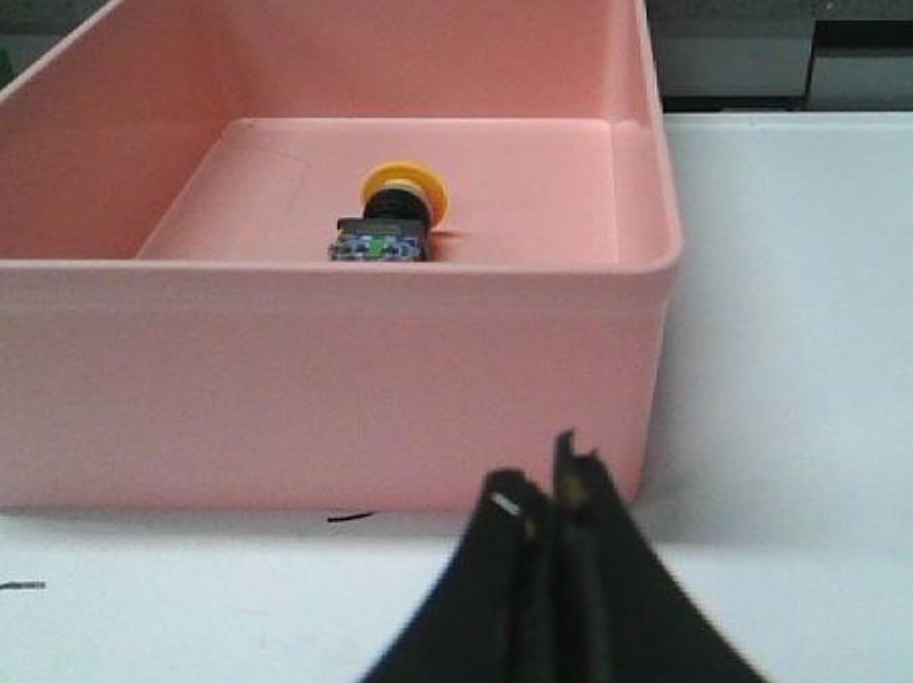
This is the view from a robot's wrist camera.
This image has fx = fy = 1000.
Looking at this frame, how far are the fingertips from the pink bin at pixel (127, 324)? around 0.198 m
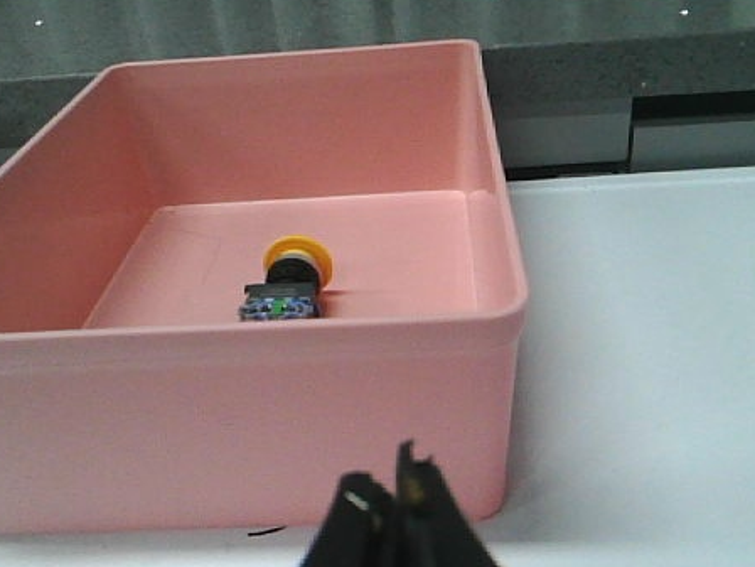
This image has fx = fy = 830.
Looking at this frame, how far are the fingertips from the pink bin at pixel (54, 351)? around 0.193 m
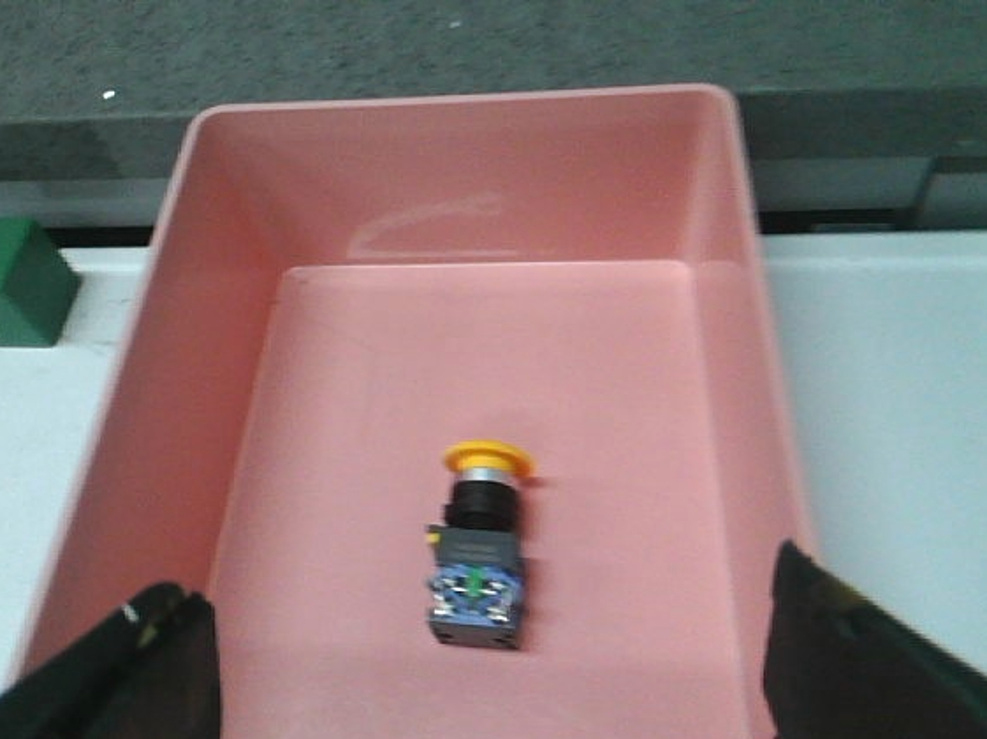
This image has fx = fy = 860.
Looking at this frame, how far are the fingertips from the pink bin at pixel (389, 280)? around 0.356 m
